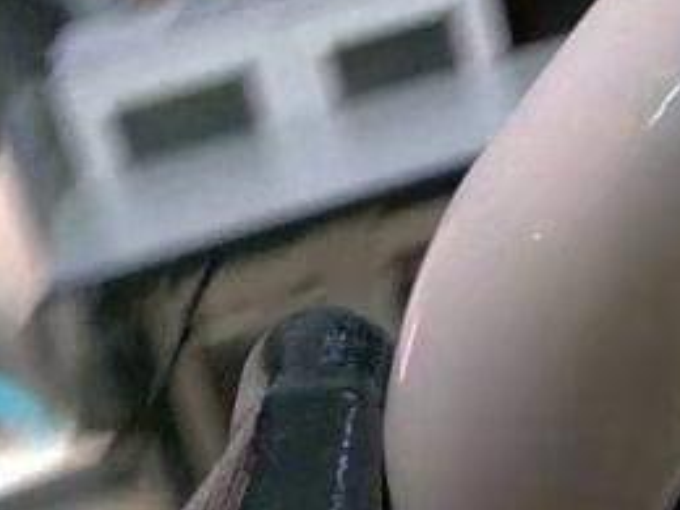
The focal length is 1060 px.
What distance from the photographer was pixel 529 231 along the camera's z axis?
0.206ft

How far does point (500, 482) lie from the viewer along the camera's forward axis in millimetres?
63

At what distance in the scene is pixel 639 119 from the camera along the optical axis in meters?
0.060

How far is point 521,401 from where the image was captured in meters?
0.061

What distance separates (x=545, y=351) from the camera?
0.060 m

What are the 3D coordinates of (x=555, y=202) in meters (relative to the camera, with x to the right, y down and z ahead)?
(0.013, -0.003, 0.062)

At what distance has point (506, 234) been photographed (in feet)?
0.210

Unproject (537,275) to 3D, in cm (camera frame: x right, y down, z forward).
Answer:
(1.1, 0.1, 6.1)

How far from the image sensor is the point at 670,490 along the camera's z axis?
0.208 ft

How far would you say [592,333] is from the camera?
0.196 feet

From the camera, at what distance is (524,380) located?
0.200 feet
